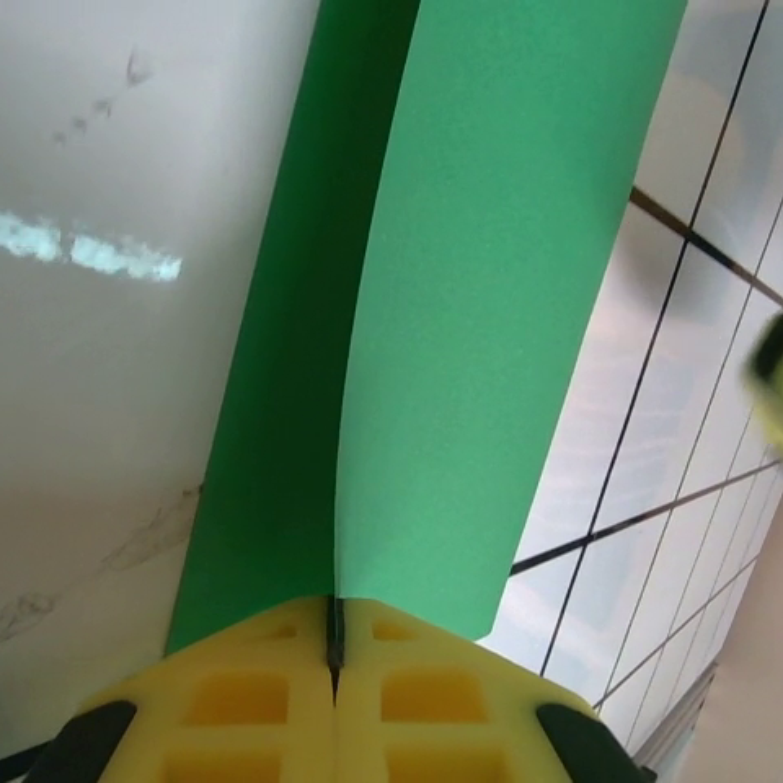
### Checking alignment with the paper seen at x=493, y=294: does the arm go left or right? Answer in JSON.
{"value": "right"}

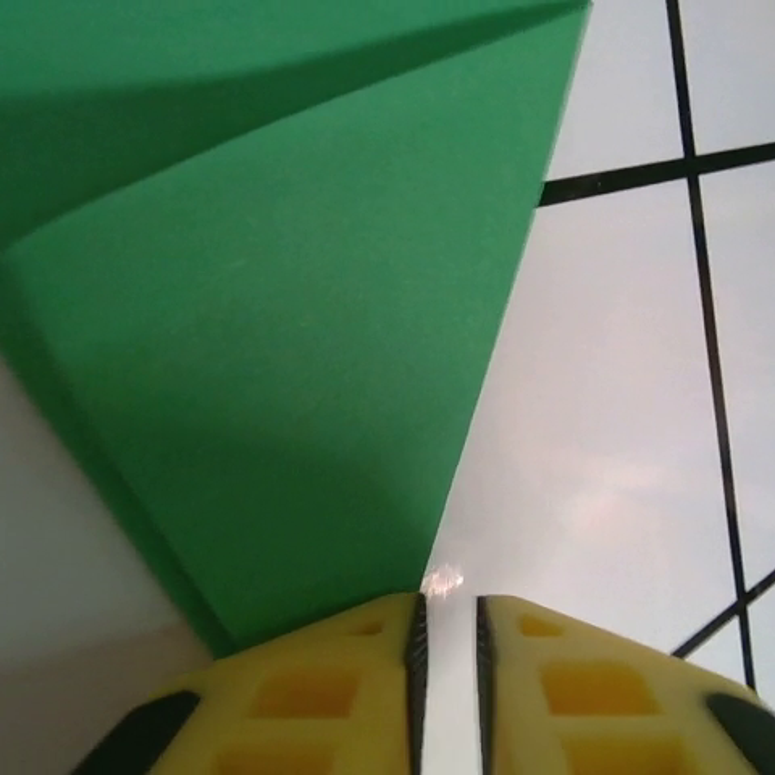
### Checking alignment with the paper seen at x=251, y=322: does the arm go left or right? Answer in JSON.
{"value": "left"}

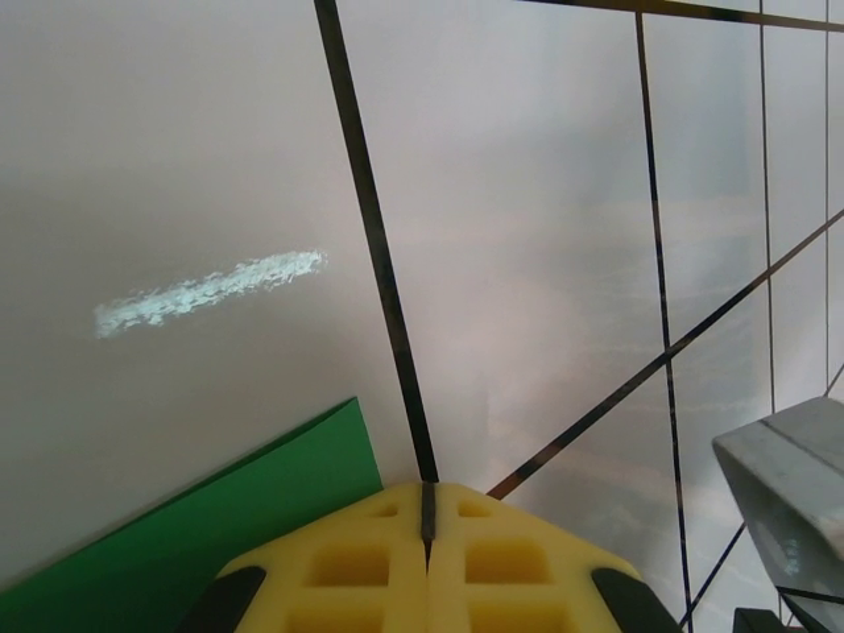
### Checking alignment with the sheet seen at x=185, y=528: does the arm go left or right? Answer in JSON.
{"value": "left"}

